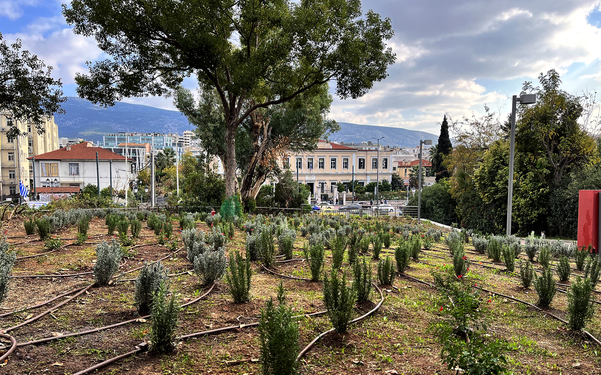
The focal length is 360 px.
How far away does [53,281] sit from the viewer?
16.0 ft

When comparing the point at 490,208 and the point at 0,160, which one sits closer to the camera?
the point at 490,208

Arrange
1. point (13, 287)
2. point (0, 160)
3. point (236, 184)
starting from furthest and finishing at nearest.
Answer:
point (0, 160) → point (236, 184) → point (13, 287)

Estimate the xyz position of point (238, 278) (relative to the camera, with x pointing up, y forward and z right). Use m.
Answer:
(-1.06, 4.24, -0.73)

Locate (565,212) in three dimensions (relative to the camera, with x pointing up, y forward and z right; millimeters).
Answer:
(-1213, 17547, 12771)

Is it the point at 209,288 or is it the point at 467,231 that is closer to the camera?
the point at 209,288

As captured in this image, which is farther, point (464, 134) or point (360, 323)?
point (464, 134)

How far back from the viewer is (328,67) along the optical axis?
13688 mm

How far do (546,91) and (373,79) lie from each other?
1168cm

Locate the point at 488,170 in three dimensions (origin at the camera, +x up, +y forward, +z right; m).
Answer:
(0.99, 21.64, 11.18)

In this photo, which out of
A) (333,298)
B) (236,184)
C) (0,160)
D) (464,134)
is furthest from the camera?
(0,160)

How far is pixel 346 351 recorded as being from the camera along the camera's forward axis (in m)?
3.31

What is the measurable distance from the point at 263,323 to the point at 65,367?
1.60 metres

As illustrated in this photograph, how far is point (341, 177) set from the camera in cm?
5912

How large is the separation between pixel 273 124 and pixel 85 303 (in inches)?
815

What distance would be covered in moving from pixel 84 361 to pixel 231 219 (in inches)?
338

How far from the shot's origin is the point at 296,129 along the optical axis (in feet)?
81.6

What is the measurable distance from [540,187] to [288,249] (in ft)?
57.9

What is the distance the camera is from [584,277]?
5496mm

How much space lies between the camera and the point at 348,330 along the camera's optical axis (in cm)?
371

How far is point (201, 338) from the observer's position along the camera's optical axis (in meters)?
3.43

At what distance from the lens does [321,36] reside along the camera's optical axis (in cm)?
1323

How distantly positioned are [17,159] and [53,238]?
136 ft
